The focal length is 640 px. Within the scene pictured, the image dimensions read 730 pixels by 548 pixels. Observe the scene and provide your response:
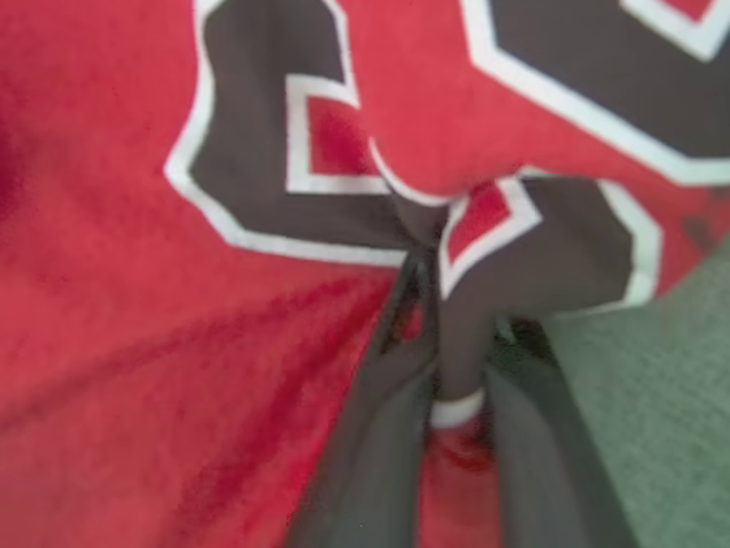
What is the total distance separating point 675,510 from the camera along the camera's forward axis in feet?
0.303

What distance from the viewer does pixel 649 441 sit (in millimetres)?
91

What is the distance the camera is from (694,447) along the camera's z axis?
89 mm

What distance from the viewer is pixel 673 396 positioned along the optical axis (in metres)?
0.088

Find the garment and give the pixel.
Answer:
(12, 218)

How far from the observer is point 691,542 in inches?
3.65

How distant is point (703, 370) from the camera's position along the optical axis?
0.282 ft
